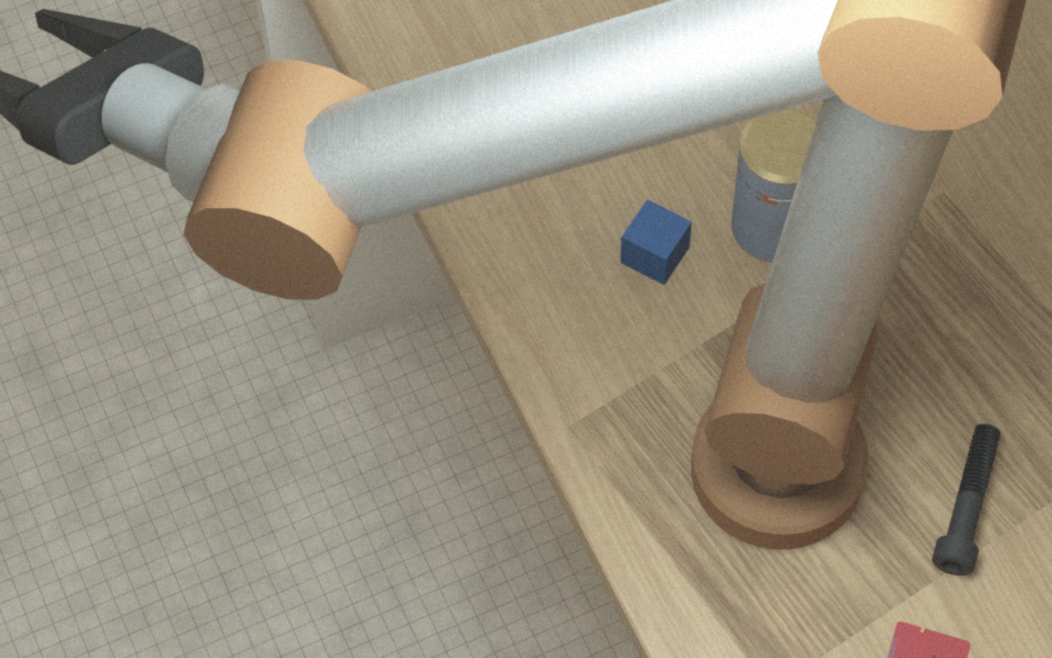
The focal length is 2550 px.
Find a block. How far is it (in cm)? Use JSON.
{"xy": [655, 242], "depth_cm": 192.6}
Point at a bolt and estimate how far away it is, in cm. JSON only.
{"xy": [968, 505], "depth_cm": 183.3}
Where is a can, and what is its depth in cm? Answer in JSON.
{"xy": [768, 178], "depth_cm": 185.8}
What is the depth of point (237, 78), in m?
3.02
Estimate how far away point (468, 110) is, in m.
1.41
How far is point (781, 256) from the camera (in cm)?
158.1
